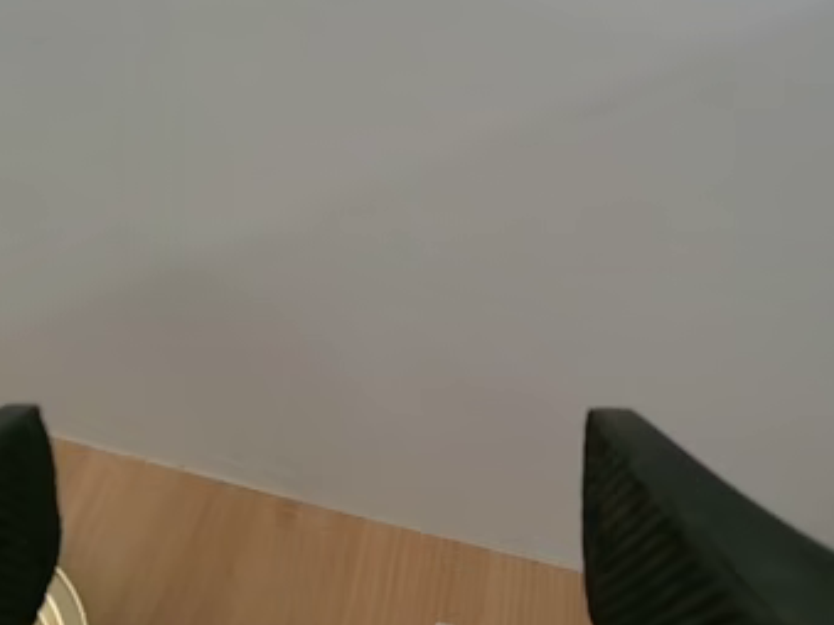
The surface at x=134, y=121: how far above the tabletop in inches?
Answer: 10.2 inches
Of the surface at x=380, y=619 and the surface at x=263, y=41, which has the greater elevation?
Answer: the surface at x=263, y=41
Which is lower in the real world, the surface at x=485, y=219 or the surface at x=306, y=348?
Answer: the surface at x=306, y=348
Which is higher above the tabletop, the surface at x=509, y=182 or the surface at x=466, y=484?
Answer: the surface at x=509, y=182
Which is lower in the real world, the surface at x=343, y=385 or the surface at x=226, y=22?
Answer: the surface at x=343, y=385
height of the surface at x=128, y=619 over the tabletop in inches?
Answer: 0.0 inches
